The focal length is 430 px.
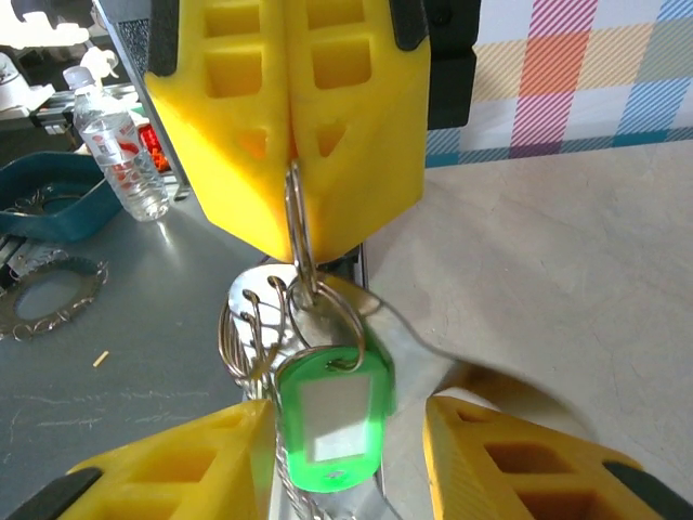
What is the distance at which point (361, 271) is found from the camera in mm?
537

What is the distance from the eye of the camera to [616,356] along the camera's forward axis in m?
0.414

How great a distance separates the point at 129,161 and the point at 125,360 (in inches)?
11.48

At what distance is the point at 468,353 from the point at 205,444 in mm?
403

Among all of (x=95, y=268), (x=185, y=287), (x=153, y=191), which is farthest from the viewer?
(x=153, y=191)

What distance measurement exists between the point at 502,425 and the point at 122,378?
1.589ft

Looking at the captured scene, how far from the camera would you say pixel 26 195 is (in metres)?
0.756

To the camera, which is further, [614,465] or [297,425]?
[297,425]

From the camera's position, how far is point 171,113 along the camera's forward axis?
0.072 meters

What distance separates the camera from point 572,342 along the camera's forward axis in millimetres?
432

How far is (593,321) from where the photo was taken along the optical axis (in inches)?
17.57

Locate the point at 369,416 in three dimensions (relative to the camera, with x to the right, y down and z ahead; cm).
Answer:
(0.6, 3.5, 9.7)

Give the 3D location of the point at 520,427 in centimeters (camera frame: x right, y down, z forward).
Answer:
(3.1, 2.9, 7.4)

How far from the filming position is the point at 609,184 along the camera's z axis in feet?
1.980

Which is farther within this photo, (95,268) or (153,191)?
(153,191)

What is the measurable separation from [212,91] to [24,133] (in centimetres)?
131.1

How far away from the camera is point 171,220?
67.0 centimetres

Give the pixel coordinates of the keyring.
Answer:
[297, 250]
